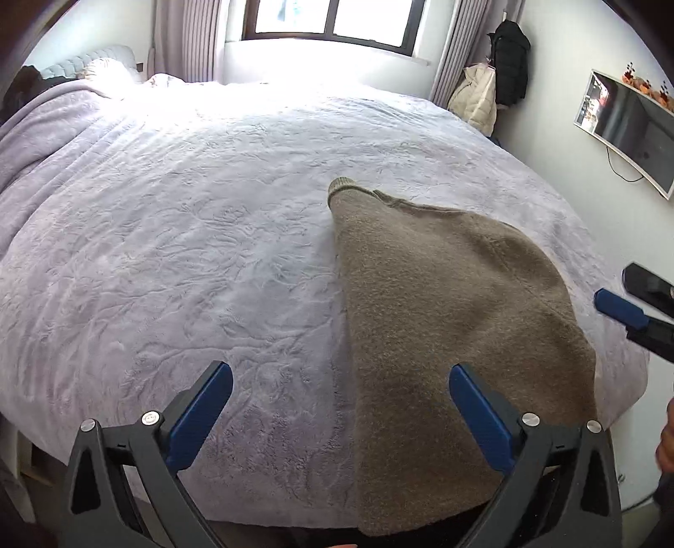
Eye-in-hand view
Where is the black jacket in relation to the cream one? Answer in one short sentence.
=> The black jacket is hanging next to the cream jacket.
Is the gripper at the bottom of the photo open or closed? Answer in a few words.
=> It is open.
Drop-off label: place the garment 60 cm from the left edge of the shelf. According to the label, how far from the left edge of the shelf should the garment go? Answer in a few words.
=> 60 cm
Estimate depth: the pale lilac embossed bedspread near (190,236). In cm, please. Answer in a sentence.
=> In this image, the depth of the pale lilac embossed bedspread near (190,236) is roughly 23.5 cm.
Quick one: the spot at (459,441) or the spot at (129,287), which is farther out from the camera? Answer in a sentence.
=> When the spot at (129,287) and the spot at (459,441) are compared by camera distance, the farther is the spot at (129,287).
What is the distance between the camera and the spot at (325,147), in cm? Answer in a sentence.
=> Looking through the camera, the spot at (325,147) is about 43.3 cm away.
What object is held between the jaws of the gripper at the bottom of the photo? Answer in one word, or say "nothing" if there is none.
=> Nothing
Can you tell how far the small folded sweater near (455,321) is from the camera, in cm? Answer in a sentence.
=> The small folded sweater near (455,321) is at a depth of 15.0 cm.
